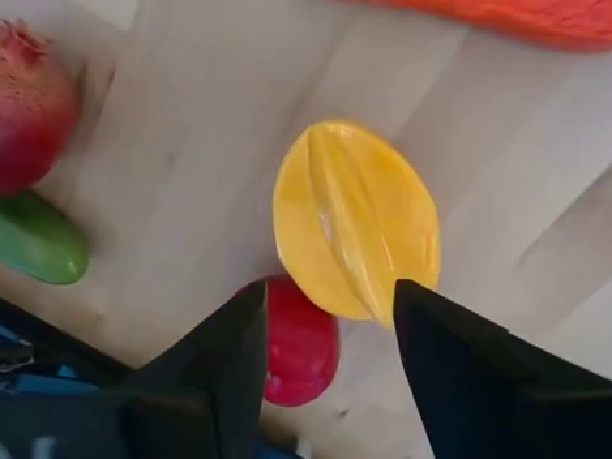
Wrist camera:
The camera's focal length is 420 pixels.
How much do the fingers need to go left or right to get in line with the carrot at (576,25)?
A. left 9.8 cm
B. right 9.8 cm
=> B.
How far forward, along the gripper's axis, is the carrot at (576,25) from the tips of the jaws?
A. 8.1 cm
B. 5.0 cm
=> A.
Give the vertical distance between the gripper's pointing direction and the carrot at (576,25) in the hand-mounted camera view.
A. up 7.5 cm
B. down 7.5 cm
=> A.
